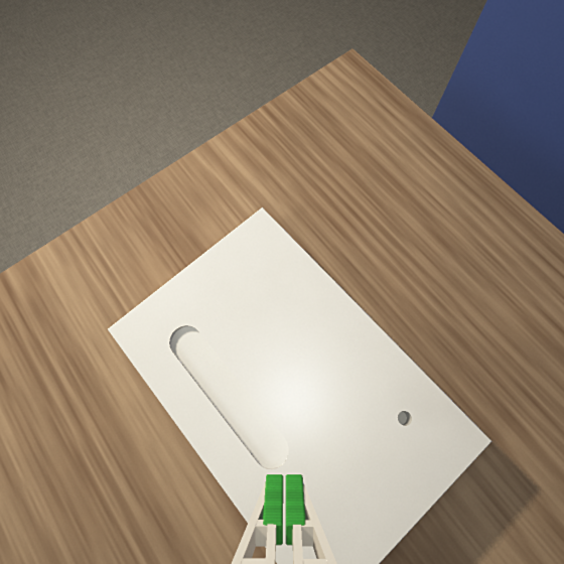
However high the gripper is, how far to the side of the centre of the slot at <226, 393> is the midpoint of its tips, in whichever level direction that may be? 2.2 inches.
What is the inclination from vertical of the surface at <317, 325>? 90 deg.
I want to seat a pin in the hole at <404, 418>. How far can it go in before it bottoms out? 0.5 inches.
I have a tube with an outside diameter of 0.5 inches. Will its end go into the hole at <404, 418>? No.
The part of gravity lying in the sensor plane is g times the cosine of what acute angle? 72 deg.
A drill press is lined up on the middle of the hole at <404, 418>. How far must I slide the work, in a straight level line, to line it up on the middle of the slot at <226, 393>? 4.5 inches.
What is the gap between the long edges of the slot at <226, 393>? 0.9 inches.
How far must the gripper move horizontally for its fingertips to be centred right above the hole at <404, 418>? 3.0 inches.
